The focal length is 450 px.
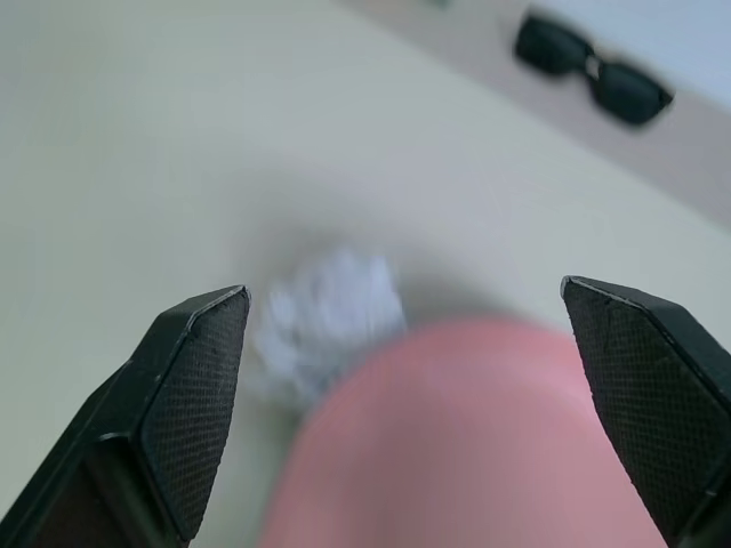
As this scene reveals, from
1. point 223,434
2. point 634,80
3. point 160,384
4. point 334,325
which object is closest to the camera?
point 160,384

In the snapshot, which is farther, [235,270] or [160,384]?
[235,270]

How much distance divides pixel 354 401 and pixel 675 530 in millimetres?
115

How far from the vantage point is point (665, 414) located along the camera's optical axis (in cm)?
6.7

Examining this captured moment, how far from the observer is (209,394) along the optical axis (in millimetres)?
76

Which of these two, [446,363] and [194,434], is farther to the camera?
[446,363]

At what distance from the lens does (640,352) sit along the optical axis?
73 mm

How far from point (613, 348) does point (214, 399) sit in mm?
72

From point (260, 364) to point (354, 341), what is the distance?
41 millimetres

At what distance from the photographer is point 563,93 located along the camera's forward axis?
399 mm

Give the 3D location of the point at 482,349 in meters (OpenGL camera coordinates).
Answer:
(0.055, -0.034, -0.201)

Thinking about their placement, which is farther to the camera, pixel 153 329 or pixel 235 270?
pixel 235 270

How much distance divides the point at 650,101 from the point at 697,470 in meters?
0.423

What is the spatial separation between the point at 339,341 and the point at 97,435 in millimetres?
117

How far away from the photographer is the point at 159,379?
0.204 feet

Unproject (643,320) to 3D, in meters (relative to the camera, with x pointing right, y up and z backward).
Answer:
(0.046, -0.008, -0.073)

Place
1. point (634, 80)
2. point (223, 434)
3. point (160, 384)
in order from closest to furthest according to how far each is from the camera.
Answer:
point (160, 384), point (223, 434), point (634, 80)

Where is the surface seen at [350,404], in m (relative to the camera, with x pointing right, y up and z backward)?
(-0.004, -0.049, -0.168)

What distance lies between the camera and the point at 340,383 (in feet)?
0.553

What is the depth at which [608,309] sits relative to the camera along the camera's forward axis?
8.3cm

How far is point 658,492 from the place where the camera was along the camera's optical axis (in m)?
0.069

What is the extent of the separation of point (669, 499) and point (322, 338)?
0.392 ft

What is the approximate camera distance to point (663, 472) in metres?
0.068
